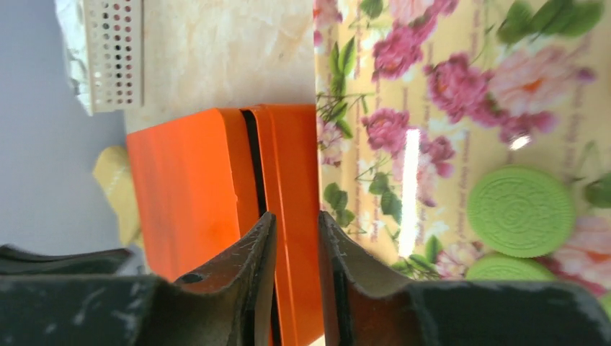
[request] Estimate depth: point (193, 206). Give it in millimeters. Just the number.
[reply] 286
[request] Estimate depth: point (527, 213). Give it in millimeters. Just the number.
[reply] 147
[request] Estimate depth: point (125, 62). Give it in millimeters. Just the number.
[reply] 514
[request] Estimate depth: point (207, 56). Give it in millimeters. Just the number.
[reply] 368
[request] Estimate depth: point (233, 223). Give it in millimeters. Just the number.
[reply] 225
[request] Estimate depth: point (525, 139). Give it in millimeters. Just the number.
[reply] 151
